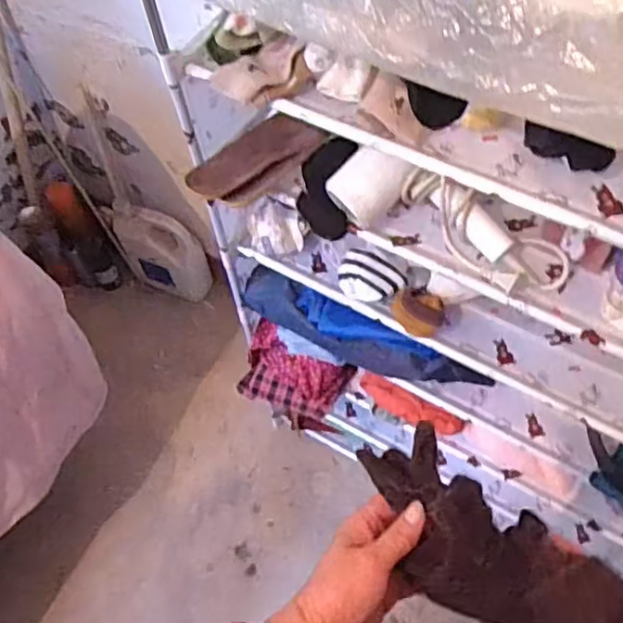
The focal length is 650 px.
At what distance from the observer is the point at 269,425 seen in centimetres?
153.1

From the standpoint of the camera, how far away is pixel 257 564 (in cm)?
140.1

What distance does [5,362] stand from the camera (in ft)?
3.239

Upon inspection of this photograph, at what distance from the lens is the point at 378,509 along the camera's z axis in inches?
19.45

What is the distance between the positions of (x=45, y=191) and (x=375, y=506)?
1430 millimetres

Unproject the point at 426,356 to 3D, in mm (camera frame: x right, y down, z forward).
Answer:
(171, 67, 960)

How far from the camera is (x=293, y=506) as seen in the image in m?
1.483

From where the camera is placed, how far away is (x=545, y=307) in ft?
2.287

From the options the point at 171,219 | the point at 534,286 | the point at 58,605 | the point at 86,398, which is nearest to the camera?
the point at 534,286

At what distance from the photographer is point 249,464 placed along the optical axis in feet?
4.886

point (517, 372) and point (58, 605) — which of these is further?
point (58, 605)

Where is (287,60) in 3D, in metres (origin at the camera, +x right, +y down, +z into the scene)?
(-0.025, -0.261, 0.674)

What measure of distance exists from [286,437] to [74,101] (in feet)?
3.053

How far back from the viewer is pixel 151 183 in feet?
5.048

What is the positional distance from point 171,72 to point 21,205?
1104 mm

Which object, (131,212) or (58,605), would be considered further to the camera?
(131,212)

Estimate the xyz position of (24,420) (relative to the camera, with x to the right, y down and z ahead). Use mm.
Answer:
(-475, 180, 1072)

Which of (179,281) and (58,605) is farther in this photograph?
(179,281)

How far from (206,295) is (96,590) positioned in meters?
0.711

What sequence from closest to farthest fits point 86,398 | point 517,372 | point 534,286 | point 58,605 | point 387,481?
point 387,481, point 534,286, point 517,372, point 86,398, point 58,605

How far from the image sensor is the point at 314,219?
758mm

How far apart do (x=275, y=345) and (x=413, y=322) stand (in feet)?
1.215

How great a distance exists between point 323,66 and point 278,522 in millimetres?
1083
